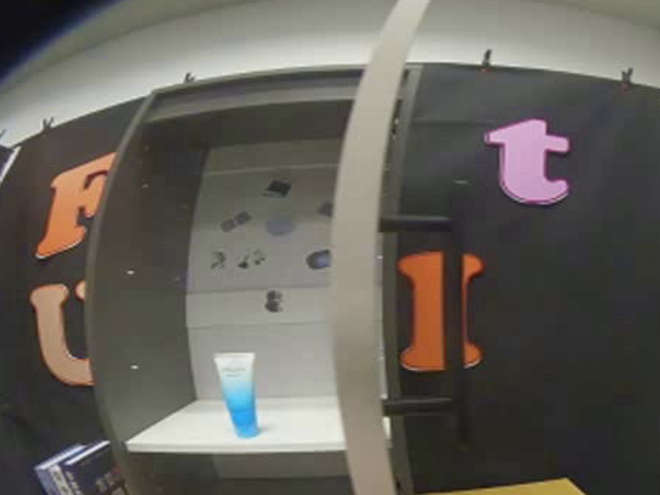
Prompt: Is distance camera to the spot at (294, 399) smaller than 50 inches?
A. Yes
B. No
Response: A. Yes

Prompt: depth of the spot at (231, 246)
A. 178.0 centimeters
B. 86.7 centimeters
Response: B. 86.7 centimeters

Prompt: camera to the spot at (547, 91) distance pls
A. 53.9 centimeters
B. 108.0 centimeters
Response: B. 108.0 centimeters

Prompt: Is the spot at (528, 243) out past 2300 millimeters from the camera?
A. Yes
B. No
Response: B. No

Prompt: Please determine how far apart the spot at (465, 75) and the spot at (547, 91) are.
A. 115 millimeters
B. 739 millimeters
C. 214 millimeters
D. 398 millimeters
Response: C. 214 millimeters

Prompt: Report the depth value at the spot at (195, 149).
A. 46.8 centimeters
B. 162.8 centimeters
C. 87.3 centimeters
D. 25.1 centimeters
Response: C. 87.3 centimeters

